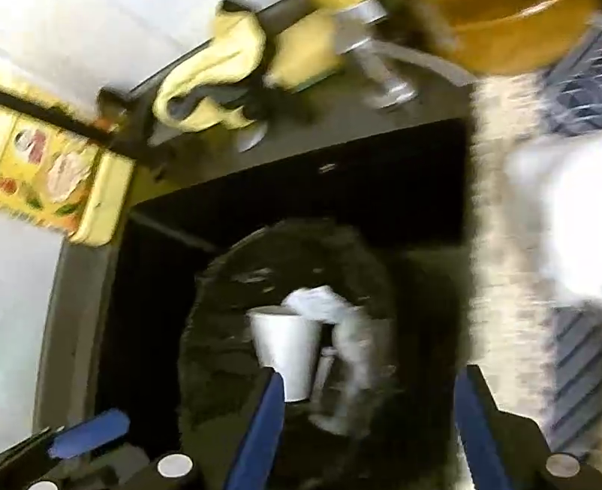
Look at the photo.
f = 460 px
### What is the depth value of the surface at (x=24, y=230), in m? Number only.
0.495

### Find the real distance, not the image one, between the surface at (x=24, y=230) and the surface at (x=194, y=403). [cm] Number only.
29.9

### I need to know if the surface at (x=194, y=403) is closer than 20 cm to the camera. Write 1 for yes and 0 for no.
0

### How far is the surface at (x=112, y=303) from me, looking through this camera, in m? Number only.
0.489

